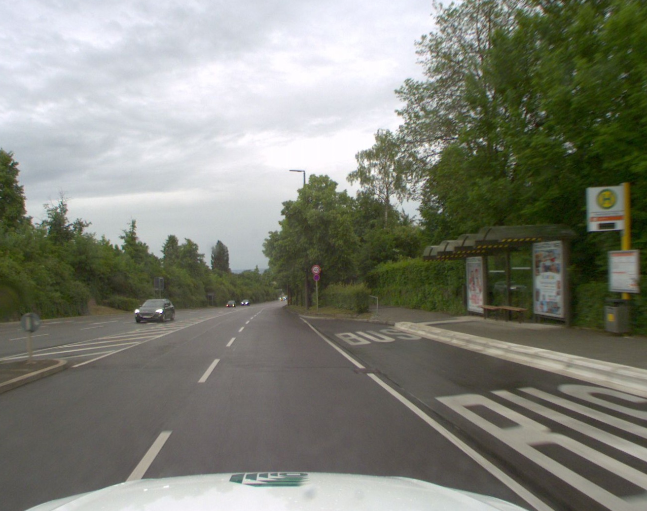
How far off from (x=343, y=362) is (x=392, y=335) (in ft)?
18.2

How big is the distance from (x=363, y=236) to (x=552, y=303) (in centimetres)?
2862

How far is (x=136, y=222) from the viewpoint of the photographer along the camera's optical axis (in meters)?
64.0

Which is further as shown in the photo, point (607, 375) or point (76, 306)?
point (76, 306)

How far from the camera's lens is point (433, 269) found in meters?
24.1

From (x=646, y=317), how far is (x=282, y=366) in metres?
7.65

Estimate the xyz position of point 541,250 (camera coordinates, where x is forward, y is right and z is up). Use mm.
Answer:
(14330, 5938, 71)

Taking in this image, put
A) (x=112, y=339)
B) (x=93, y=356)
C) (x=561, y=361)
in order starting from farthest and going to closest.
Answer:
1. (x=112, y=339)
2. (x=93, y=356)
3. (x=561, y=361)

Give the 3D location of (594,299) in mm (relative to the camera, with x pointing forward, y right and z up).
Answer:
(12737, 6544, -1116)

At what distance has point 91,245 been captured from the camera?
4352cm

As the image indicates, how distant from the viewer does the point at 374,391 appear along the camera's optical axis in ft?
24.4

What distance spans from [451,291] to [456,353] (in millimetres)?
10387

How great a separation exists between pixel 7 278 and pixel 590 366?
3220 cm

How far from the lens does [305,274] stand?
128 feet

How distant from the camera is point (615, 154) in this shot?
11.6 m

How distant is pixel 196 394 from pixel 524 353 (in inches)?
253

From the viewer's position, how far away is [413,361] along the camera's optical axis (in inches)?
398

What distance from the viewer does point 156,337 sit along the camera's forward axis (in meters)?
17.3

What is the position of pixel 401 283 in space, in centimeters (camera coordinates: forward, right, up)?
(2989, 448, -180)

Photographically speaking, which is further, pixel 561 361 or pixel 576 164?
pixel 576 164

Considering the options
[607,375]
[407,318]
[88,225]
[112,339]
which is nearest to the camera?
[607,375]

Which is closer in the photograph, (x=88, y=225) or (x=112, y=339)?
(x=112, y=339)

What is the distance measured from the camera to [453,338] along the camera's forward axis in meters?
13.3
